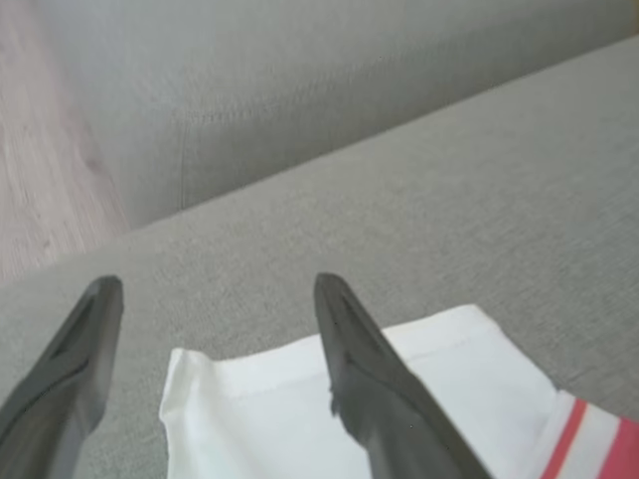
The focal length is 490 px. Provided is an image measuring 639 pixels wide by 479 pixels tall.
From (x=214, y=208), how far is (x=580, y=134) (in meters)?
0.215

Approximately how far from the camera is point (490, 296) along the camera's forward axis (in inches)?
8.76

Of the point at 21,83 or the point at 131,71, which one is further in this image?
the point at 21,83

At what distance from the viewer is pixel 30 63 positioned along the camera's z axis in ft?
3.441

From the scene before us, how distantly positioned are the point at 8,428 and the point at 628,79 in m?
0.413

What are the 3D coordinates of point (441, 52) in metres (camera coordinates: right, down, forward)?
(0.105, -0.167, 0.466)

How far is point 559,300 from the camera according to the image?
0.222m

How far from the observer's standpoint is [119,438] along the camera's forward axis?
6.75 inches

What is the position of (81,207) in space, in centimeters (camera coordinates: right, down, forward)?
(-39.8, -5.6, 75.9)

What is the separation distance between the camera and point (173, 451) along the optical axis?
0.554ft

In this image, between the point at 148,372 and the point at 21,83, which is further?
the point at 21,83

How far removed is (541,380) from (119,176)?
414 mm

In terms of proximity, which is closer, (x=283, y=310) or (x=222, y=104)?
(x=283, y=310)

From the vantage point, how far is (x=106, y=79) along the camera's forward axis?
0.452 metres

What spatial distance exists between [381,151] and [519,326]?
0.143 meters

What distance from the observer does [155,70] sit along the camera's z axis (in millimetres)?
417

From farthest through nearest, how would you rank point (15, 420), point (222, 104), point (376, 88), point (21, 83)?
point (21, 83) > point (376, 88) > point (222, 104) > point (15, 420)

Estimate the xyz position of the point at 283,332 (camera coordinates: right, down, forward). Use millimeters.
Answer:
(-16, 39, 207)

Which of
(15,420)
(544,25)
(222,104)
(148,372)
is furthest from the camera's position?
(544,25)

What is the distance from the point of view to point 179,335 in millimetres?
205

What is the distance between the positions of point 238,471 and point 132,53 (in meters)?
0.404

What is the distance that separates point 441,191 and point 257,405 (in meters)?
0.155

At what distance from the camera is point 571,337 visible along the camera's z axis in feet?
0.688
